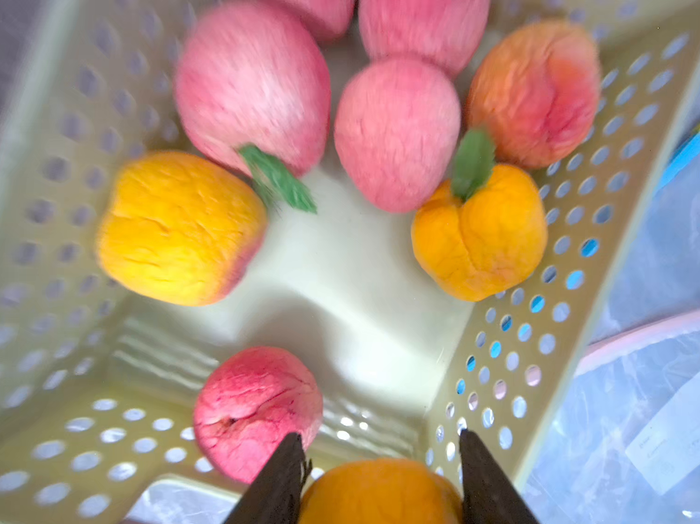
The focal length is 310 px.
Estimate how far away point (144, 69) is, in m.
0.12
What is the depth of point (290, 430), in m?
0.14
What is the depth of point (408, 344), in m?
0.20
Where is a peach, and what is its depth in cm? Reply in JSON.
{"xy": [532, 99], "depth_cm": 13.9}
